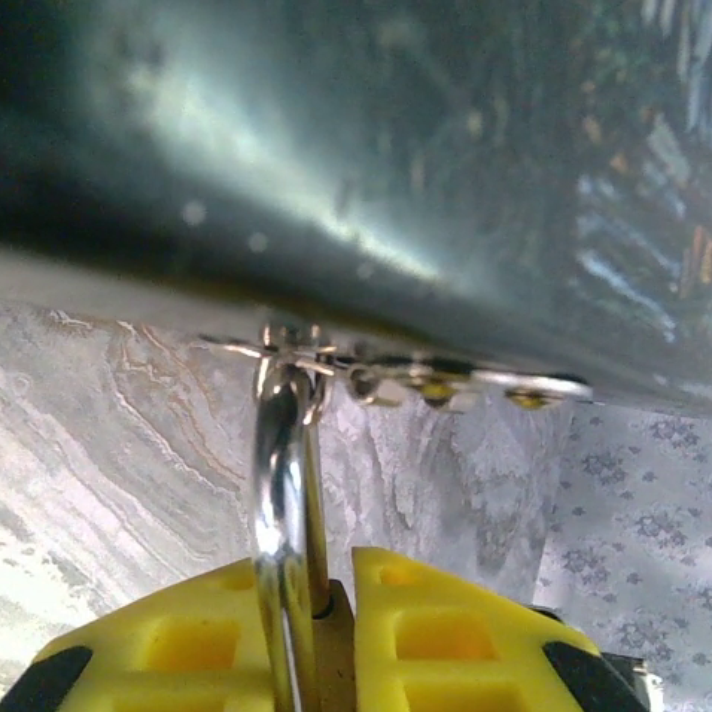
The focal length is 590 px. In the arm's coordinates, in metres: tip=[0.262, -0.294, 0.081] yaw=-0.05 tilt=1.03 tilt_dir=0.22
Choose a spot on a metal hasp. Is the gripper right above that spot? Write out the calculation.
Metal hasp: at (289, 393)
Going straight down, the gripper lands at: (58, 486)
Gap right in the picture ≈ -0.023 m, after correcting for the viewing angle (in raw pixels, the point is right of the landing spot)
Gap up in the picture ≈ 0.038 m
Picture right, in the arm's axes = (cos(yaw), sin(yaw)) = (cos(-0.05), sin(-0.05)) = (0.999, -0.050)
Picture up, in the arm's axes = (-sin(yaw), cos(yaw)) = (0.050, 0.999)
Move = gap right × picture right + gap up × picture up = -0.023 × (0.999, -0.050) + 0.038 × (0.050, 0.999) = (-0.021, 0.039) m
Target = tip + move = (0.262, -0.294) + (-0.021, 0.039) = (0.241, -0.255) m
Length of the move = √((-0.021)² + 0.039²) = 0.044 m
Lined up (within 0.02 m)? 0.044 ≥ 0.02, so no
